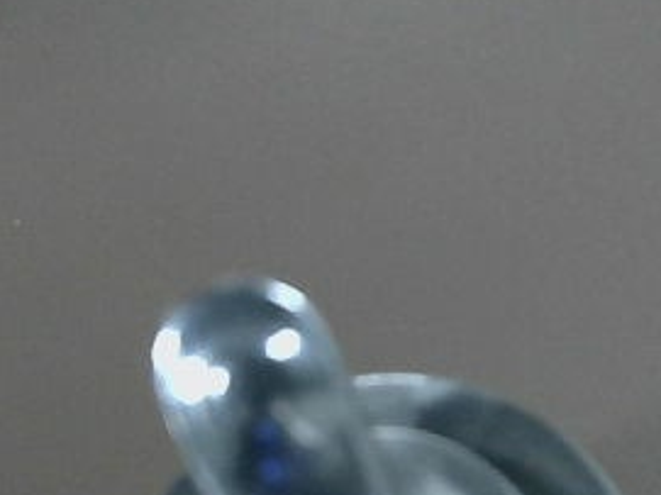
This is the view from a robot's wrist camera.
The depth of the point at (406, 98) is 35.8 centimetres.
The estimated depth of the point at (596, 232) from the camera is 31.5 centimetres.
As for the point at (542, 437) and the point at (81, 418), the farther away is the point at (81, 418).
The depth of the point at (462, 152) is 34.1 centimetres.
